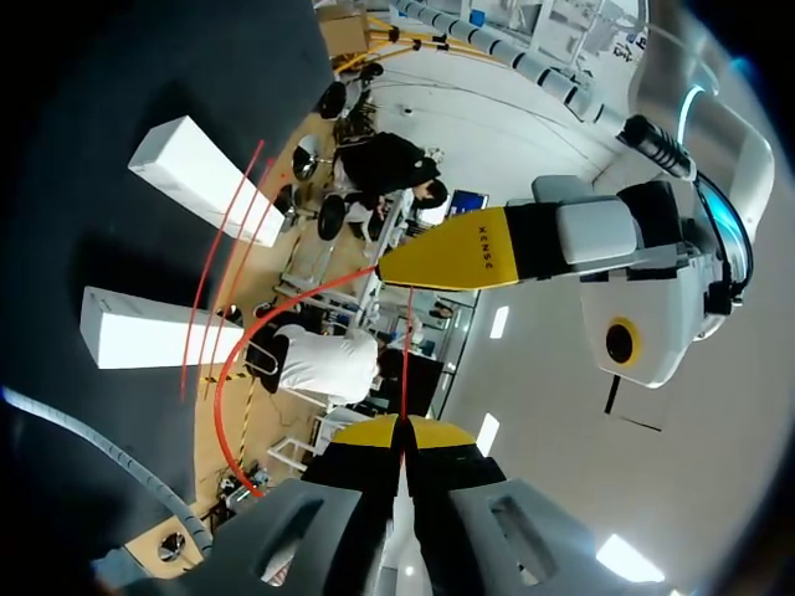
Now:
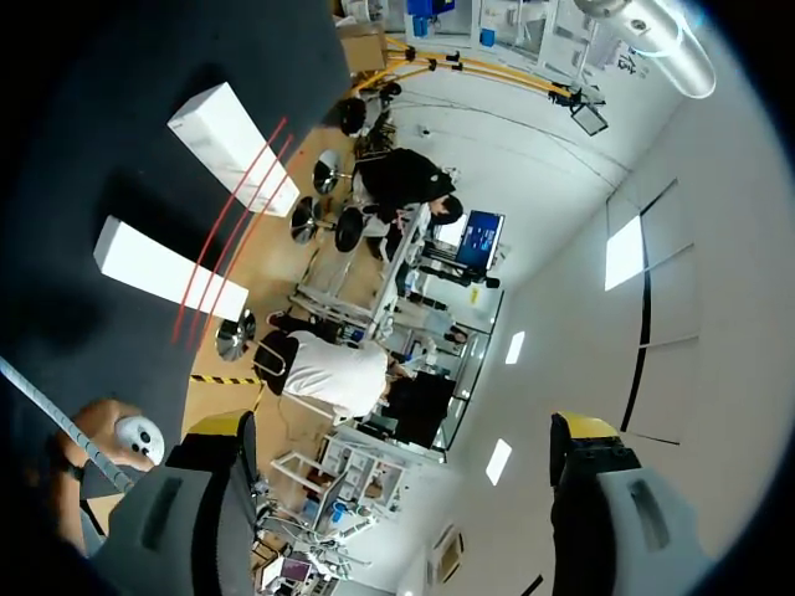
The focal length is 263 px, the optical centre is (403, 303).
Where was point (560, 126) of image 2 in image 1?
[550, 108]
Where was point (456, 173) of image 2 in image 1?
[439, 154]
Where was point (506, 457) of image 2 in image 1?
[494, 431]
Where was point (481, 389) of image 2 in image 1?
[467, 362]
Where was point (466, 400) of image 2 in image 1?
[452, 373]
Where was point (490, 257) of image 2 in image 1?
hidden
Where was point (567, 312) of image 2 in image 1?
[551, 290]
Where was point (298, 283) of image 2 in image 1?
[282, 273]
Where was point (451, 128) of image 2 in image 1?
[435, 107]
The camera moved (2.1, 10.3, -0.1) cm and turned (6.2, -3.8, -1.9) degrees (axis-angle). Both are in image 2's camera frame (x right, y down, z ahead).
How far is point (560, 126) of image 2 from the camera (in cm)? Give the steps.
In image 1: (550, 108)
Lens distortion: too large to triangulate
Depth by eye ≈ 167.4 cm
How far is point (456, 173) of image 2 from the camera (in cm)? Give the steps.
In image 1: (439, 154)
Lens distortion: too large to triangulate
Depth by eye ≈ 211.9 cm
